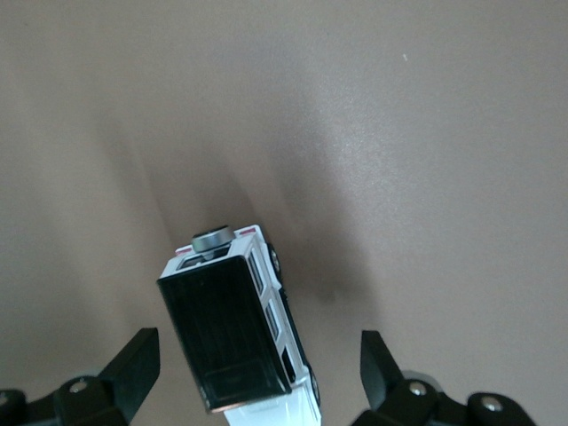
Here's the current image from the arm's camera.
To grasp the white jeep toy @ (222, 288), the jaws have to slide left.
